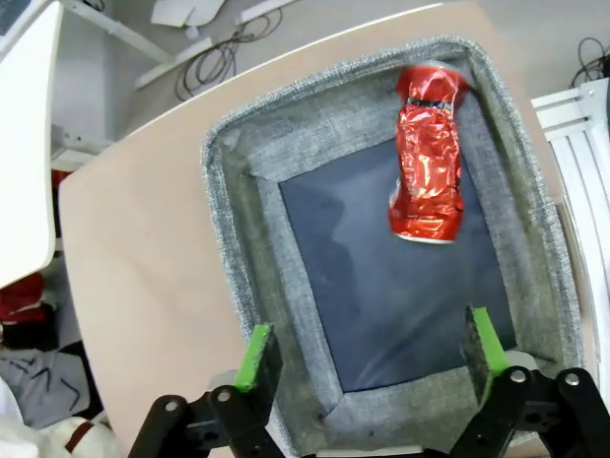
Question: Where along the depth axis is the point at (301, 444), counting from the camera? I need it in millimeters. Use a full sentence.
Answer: The point at (301, 444) appears at a camera distance of 245 millimeters.

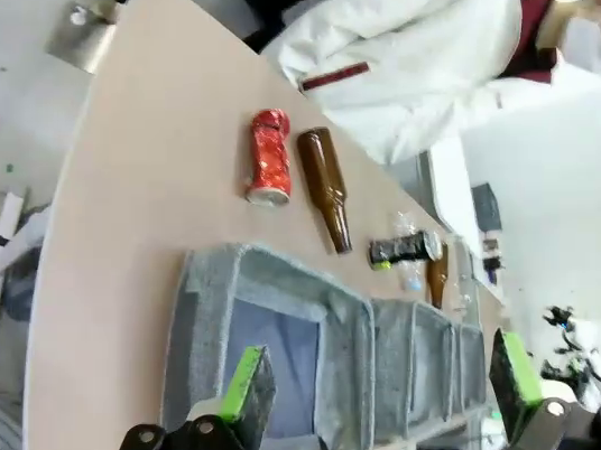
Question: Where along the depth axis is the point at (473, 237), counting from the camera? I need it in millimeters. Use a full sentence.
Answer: The point at (473, 237) appears at a camera distance of 1498 millimeters.

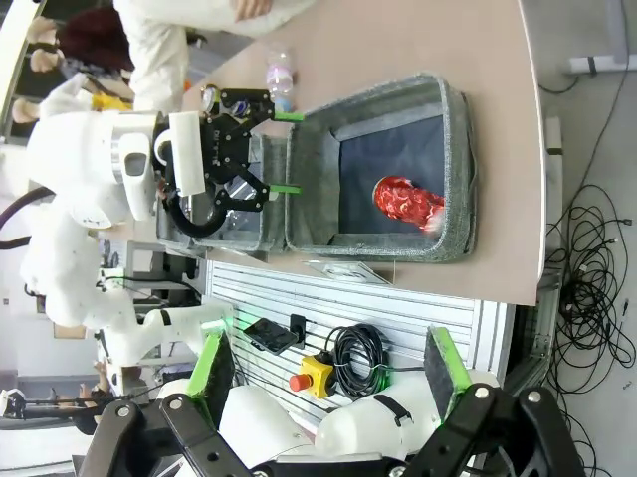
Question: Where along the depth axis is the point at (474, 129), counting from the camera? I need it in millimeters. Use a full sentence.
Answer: The point at (474, 129) appears at a camera distance of 429 millimeters.

